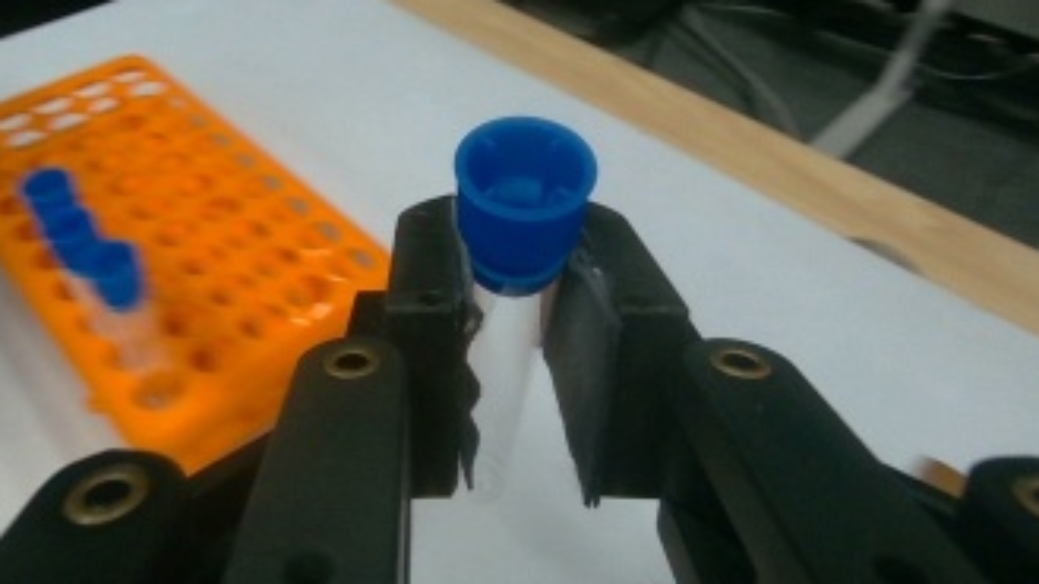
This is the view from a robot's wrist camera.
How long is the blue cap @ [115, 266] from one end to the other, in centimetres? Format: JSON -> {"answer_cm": 2.1}
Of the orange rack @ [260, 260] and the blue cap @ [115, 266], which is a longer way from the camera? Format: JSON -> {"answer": "orange rack"}
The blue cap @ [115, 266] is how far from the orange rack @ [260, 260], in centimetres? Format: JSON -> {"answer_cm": 9.6}
